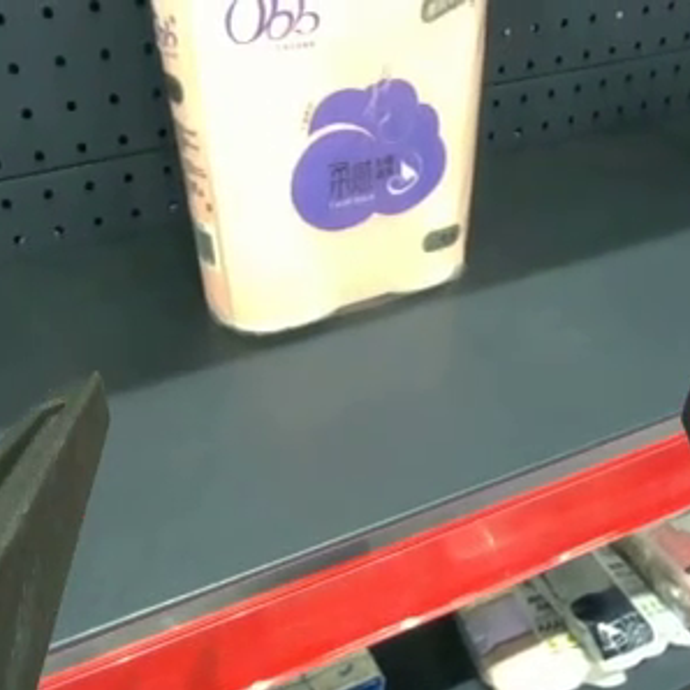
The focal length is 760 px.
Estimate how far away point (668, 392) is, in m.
0.376
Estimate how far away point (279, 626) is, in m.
0.316
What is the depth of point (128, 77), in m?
0.445
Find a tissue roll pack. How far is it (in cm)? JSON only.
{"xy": [323, 89], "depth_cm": 34.4}
